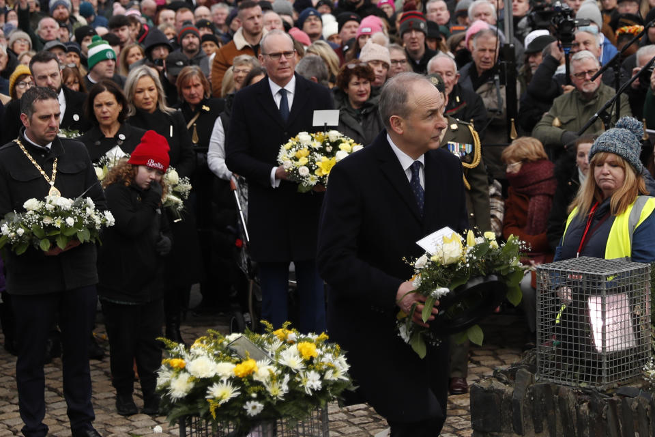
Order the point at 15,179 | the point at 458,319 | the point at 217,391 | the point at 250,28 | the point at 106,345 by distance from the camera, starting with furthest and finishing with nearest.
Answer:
1. the point at 250,28
2. the point at 106,345
3. the point at 15,179
4. the point at 458,319
5. the point at 217,391

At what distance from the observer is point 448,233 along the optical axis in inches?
344

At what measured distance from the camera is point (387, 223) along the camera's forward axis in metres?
8.97

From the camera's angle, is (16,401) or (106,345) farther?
(106,345)

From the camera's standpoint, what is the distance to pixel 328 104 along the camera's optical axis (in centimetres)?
1461

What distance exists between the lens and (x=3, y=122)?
1655 centimetres

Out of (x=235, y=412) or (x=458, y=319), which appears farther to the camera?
(x=458, y=319)

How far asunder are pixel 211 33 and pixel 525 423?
18426 millimetres

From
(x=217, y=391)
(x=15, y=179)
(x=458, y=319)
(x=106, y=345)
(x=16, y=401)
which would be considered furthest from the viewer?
(x=106, y=345)

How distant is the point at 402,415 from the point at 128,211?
494cm

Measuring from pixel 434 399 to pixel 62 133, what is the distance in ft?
26.2

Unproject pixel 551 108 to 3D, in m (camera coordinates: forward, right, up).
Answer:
(17.87, 2.09, 1.03)

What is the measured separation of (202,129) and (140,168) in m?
5.35

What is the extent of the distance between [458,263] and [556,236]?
23.8ft

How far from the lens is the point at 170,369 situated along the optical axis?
7.82 meters

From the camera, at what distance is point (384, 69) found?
1833 centimetres

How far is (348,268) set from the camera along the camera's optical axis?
8781mm

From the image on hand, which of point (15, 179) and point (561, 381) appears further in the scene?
point (15, 179)

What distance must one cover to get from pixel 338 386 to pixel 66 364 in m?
5.02

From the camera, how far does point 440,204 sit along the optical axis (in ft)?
30.1

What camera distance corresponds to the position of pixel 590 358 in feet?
31.5

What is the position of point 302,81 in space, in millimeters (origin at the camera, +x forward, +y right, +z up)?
(14508, -188, 1035)

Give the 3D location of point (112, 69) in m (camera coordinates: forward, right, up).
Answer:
(20.67, -2.32, 1.61)
